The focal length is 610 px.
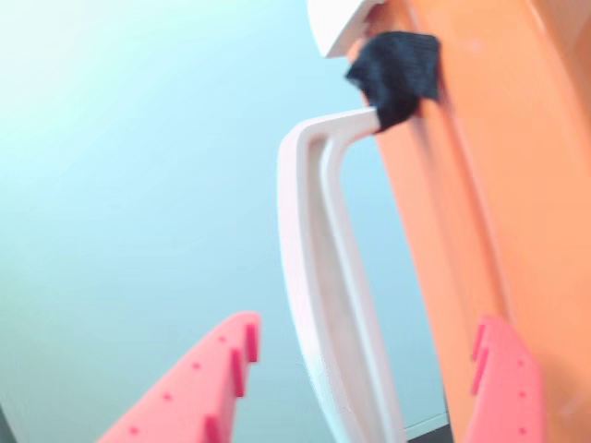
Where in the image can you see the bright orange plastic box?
(499, 185)

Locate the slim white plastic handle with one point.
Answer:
(323,278)

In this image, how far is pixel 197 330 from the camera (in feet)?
1.957

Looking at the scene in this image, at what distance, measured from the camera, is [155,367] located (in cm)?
59.5
